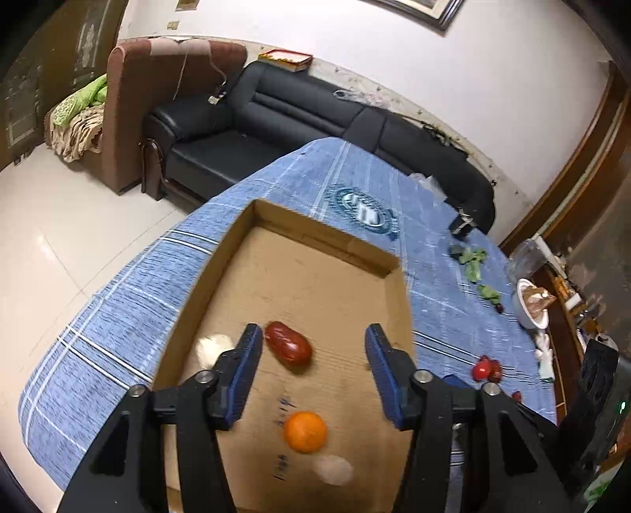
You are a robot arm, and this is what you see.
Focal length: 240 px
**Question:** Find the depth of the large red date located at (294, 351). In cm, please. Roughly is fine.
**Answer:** about 18 centimetres

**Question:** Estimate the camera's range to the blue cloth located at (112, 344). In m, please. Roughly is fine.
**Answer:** about 0.13 metres

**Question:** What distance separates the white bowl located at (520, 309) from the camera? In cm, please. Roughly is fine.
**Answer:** about 43 centimetres

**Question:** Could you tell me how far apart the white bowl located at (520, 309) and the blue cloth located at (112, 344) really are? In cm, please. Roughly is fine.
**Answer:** about 73 centimetres

